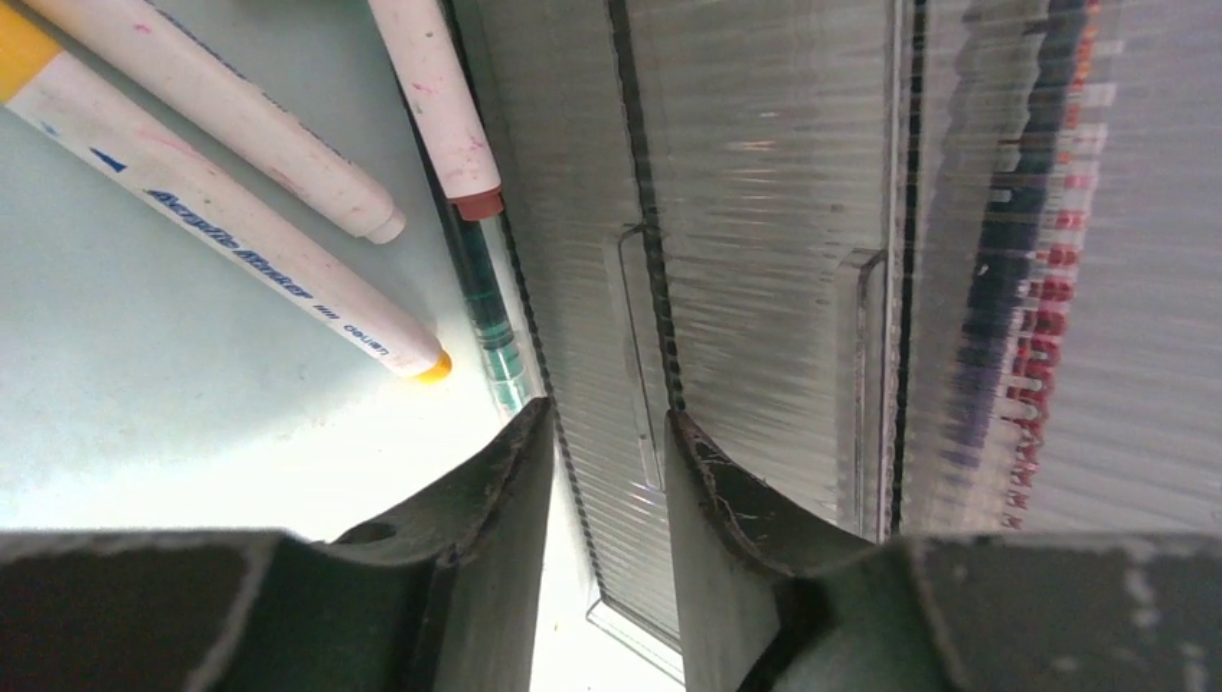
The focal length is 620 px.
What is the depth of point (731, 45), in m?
0.100
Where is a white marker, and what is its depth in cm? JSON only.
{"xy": [124, 29], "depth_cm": 9.7}
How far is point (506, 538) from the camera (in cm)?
8.4
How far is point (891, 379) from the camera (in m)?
0.107
